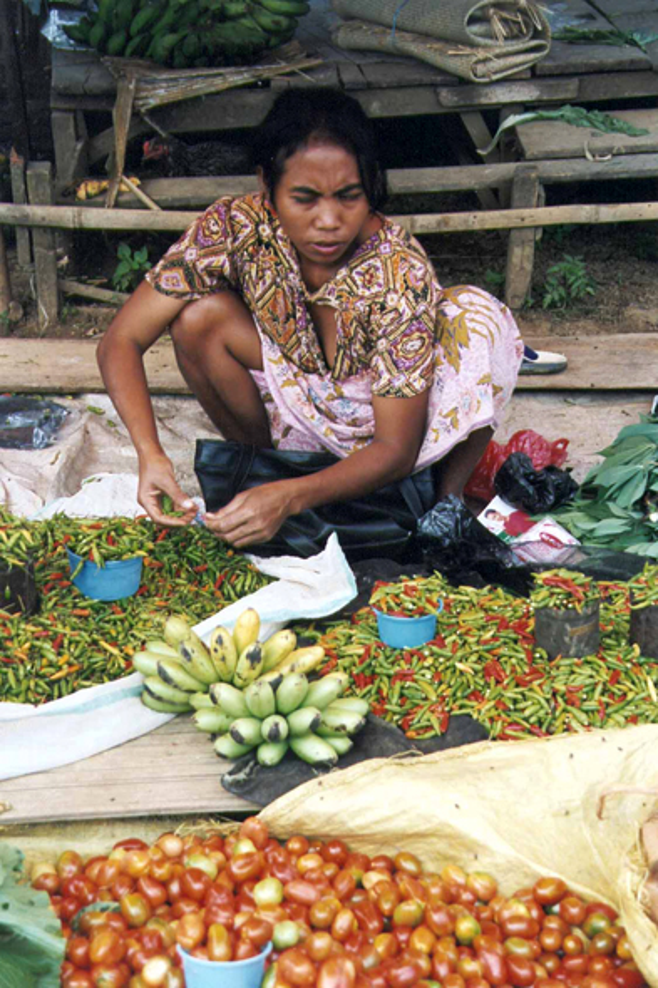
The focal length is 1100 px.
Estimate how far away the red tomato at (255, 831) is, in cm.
220.7
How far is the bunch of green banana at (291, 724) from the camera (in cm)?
239.6
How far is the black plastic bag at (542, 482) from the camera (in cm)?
368.4
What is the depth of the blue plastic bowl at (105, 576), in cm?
296.1
